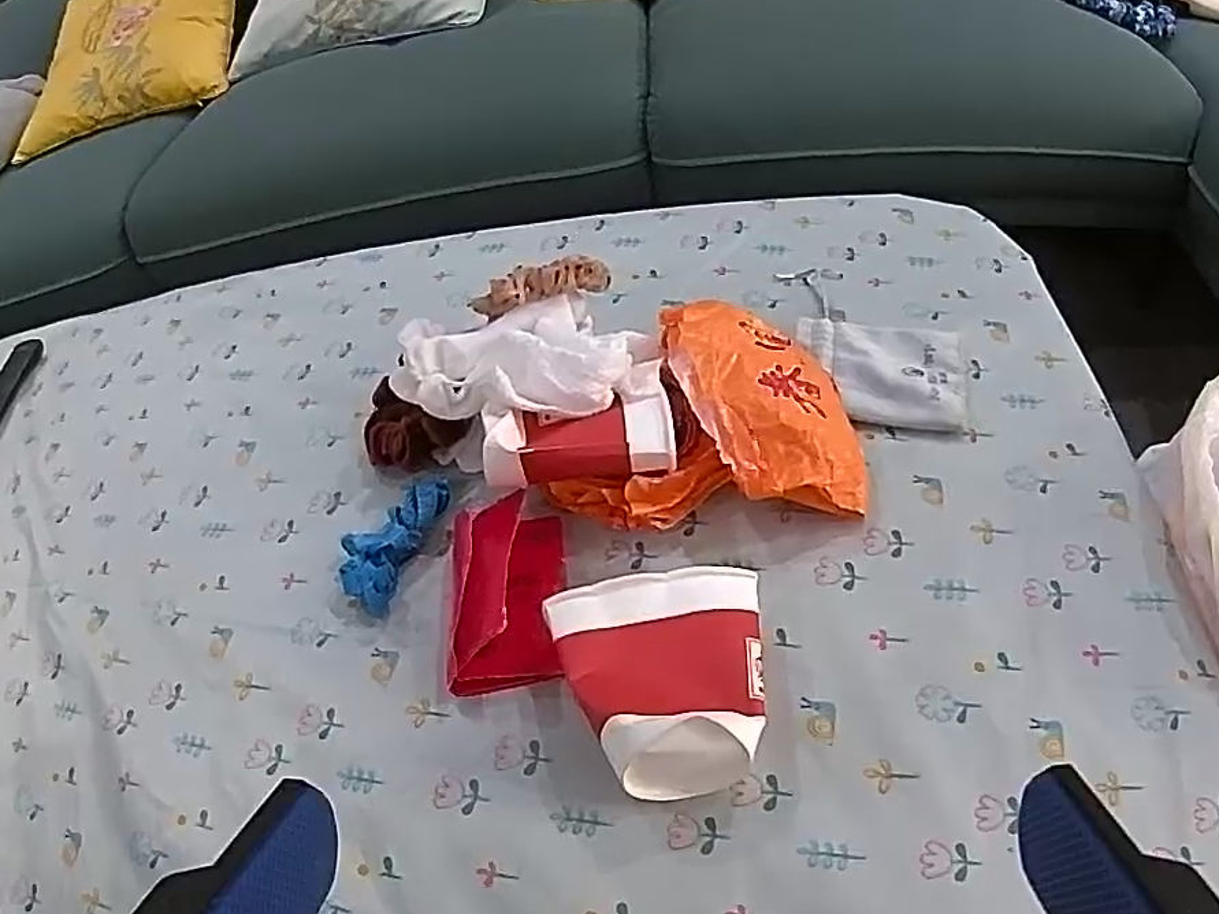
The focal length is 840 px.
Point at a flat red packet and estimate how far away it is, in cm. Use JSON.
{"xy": [501, 621], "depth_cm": 33.3}
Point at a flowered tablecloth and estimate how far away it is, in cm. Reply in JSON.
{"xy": [122, 671], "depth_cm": 37.4}
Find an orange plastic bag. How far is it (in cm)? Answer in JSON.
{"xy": [779, 409], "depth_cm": 38.4}
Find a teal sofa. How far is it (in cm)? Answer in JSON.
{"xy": [806, 81], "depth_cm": 84.2}
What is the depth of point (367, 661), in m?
0.370
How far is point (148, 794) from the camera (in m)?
0.331
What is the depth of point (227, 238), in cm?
91.2
